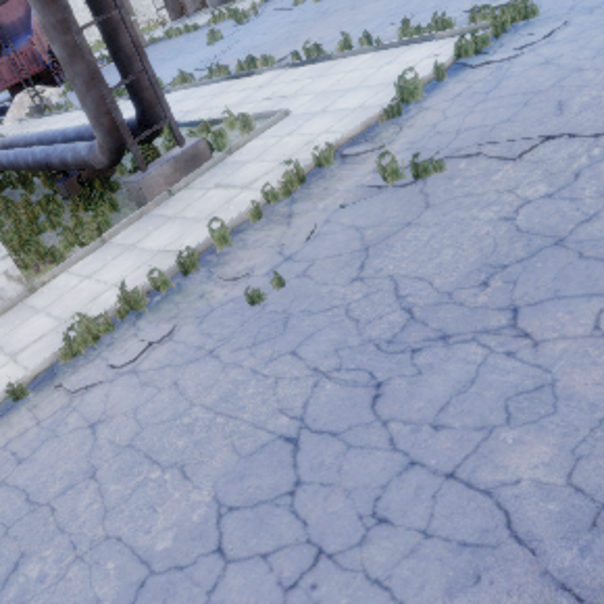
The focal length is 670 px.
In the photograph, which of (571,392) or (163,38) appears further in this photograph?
(163,38)

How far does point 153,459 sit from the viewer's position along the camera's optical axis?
6.29 m

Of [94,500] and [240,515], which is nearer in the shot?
[240,515]

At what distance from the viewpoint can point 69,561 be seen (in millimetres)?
5414

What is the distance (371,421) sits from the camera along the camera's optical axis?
5.78 meters

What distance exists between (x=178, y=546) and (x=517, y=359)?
10.5 ft

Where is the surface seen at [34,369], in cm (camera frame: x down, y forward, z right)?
(93, 863, -368)

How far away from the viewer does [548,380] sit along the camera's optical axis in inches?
219

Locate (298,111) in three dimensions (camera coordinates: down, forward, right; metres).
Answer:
(-3.91, 14.85, -0.20)

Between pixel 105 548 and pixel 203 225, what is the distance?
6.62 metres

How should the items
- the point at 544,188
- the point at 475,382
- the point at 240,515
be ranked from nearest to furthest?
the point at 240,515
the point at 475,382
the point at 544,188

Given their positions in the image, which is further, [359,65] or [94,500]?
[359,65]

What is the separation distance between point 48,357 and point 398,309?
4.79 m

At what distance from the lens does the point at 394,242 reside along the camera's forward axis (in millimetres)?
8390

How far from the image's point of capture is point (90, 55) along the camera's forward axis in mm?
12088

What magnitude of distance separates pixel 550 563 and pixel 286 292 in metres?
4.75

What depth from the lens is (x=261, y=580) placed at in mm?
4667

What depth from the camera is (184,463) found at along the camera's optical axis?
6087mm

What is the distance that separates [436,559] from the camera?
4430 millimetres

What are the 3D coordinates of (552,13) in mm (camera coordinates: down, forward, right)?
(-5047, 13725, 4323)

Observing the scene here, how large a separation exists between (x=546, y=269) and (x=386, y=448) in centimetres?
258

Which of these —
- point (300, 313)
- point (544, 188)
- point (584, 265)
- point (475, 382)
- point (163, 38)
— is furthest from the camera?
point (163, 38)

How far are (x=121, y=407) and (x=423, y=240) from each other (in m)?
3.97
